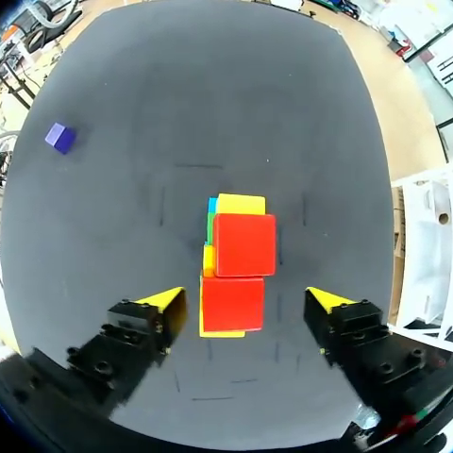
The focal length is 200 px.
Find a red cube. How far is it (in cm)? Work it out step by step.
Pixel: (243, 236)
Opposite edges: (244, 214), (245, 275)
Apparent size = √((245 − 244)² + (275 − 214)²) = 61 px
Real size ≈ 3.0 cm
Depth = focal length × real size ÷ apparent size = 200 × 3.0 ÷ 61 = 9.8 cm
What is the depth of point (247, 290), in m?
0.094
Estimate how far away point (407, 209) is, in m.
1.108
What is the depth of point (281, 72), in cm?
25.0
